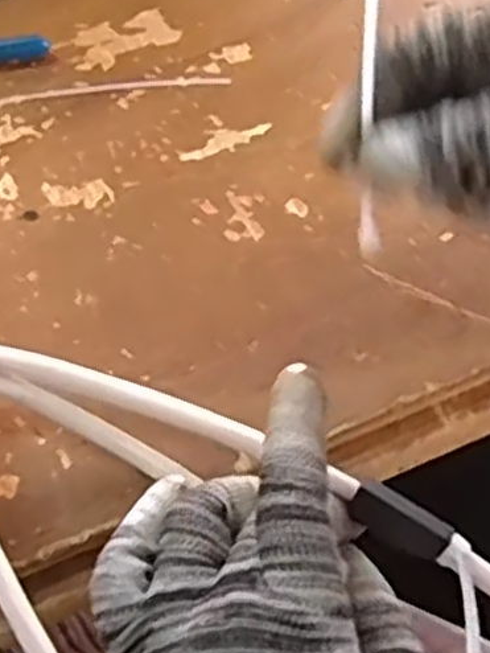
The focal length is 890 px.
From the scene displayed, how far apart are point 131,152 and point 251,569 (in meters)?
0.197

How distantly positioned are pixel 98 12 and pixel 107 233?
13.2 cm

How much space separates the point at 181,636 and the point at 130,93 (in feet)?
0.798

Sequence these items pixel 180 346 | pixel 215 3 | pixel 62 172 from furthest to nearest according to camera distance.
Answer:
pixel 215 3 → pixel 62 172 → pixel 180 346

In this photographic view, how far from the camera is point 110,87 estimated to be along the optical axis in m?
0.400

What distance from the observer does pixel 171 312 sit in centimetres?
34.9

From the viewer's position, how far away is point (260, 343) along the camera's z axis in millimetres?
343

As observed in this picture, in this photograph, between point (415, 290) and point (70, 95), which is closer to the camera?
point (415, 290)

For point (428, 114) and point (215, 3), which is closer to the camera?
point (428, 114)

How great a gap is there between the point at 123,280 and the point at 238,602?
0.475 feet

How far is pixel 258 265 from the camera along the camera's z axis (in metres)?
0.360

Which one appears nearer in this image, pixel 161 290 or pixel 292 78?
pixel 161 290

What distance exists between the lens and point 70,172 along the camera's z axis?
0.377 meters

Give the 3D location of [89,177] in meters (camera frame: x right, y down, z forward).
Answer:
(-0.067, -0.064, 0.376)

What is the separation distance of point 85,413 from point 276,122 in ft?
0.535

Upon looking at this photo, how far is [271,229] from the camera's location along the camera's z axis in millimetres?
367

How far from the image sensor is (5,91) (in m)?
0.398

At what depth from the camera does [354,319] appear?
351 mm

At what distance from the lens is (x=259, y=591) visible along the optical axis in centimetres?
25.0

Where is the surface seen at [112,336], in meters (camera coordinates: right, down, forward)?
(-0.051, 0.004, 0.342)

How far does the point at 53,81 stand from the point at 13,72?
21 millimetres

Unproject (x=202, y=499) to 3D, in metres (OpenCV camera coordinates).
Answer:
(-0.014, 0.053, 0.283)

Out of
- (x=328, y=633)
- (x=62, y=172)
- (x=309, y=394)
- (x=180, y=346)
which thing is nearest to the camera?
(x=328, y=633)
